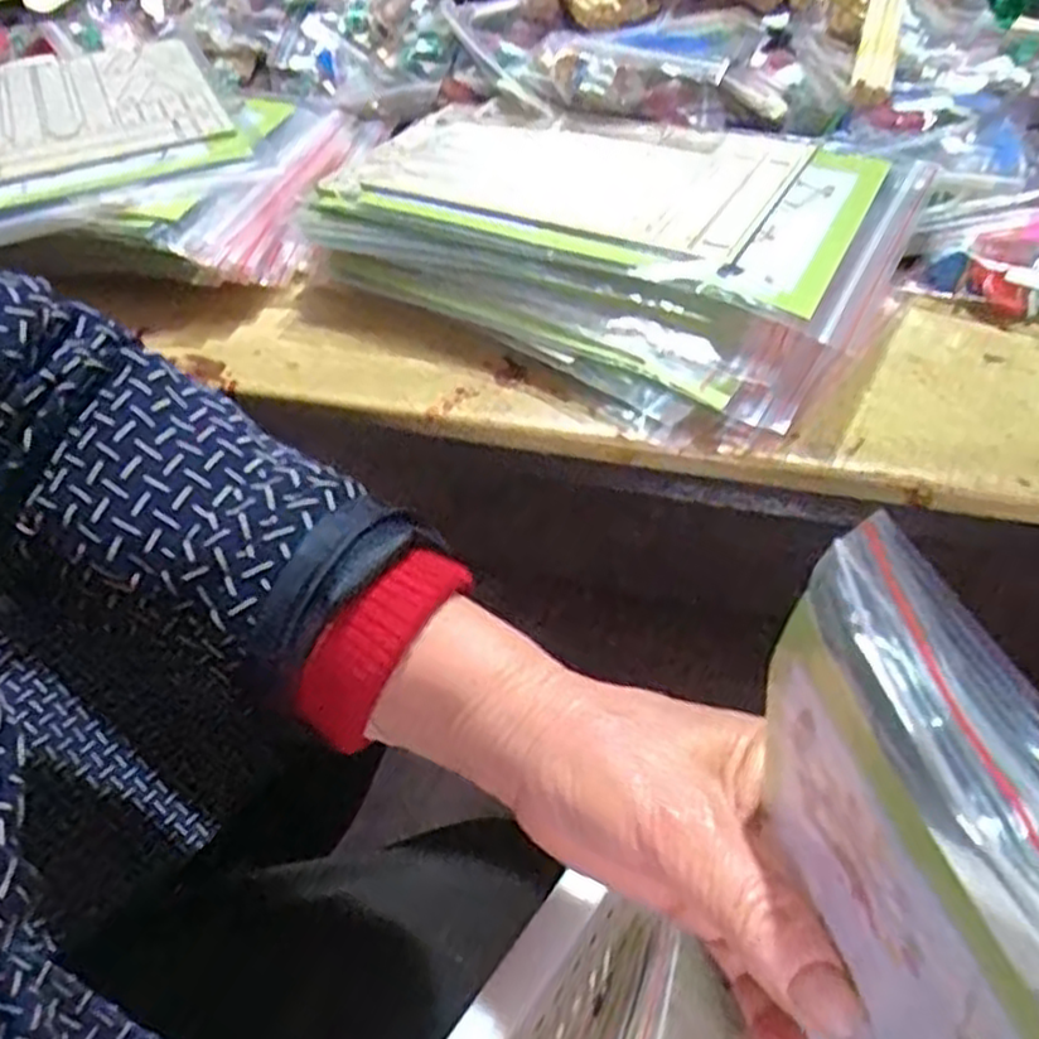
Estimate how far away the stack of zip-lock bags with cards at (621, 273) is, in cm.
42.5
